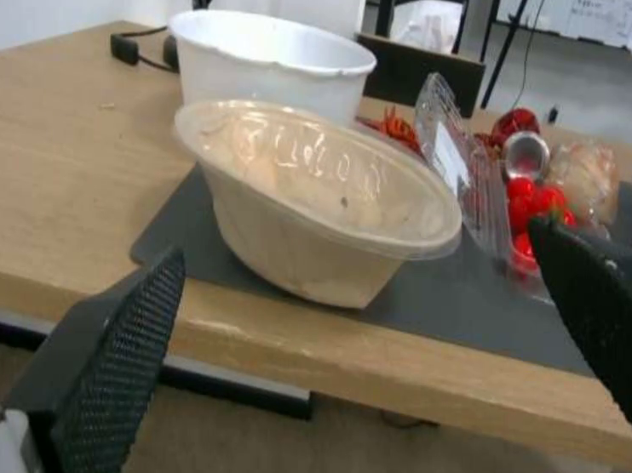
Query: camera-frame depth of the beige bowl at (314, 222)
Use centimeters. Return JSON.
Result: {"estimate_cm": 21.0}
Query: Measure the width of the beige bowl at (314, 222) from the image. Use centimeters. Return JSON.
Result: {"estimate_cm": 13.6}
